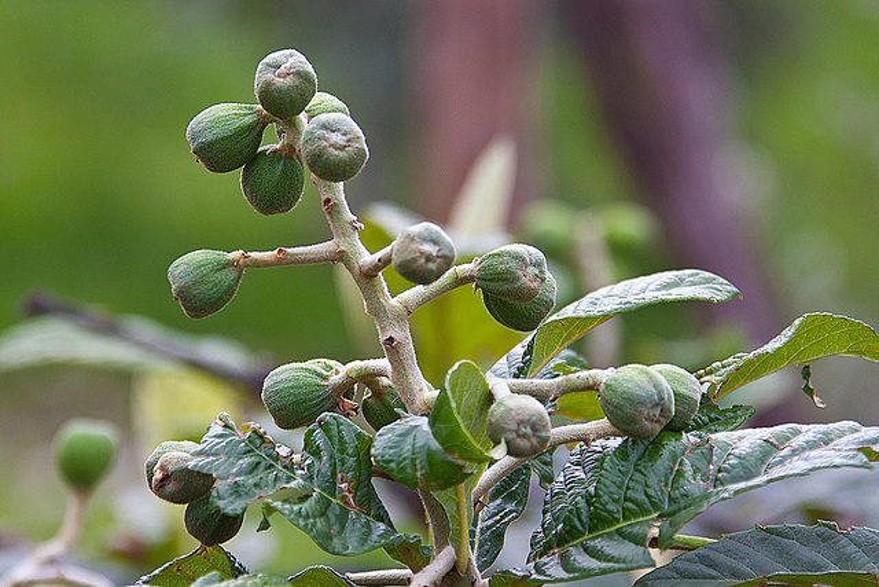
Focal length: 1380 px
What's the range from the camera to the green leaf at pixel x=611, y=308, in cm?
roughly 35.9 centimetres
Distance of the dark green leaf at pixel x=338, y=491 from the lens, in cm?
roughly 34.0 centimetres
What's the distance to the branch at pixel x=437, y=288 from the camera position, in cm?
roughly 33.8 centimetres
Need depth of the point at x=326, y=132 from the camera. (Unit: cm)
roughly 32.6 centimetres
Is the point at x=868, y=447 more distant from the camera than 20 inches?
no
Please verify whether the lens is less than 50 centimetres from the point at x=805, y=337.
yes
